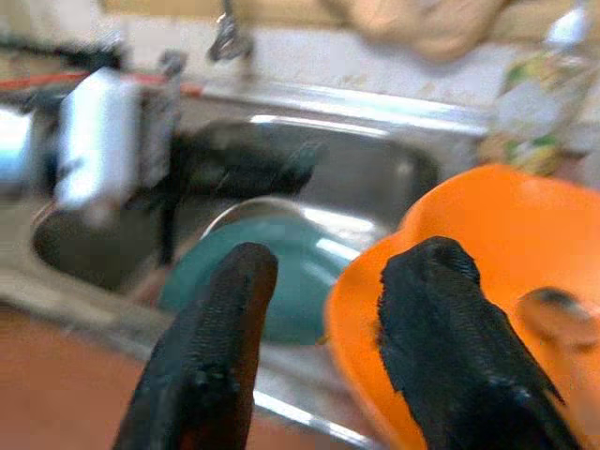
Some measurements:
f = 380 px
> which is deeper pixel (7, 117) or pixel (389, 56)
Pixel (389, 56).
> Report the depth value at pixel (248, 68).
Approximately 25.0 in.
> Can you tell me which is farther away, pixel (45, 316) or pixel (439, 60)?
Pixel (439, 60).
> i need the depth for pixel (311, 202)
Approximately 22.6 in.
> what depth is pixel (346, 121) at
Approximately 21.2 in.
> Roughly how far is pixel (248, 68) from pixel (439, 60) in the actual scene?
Approximately 12.0 in.
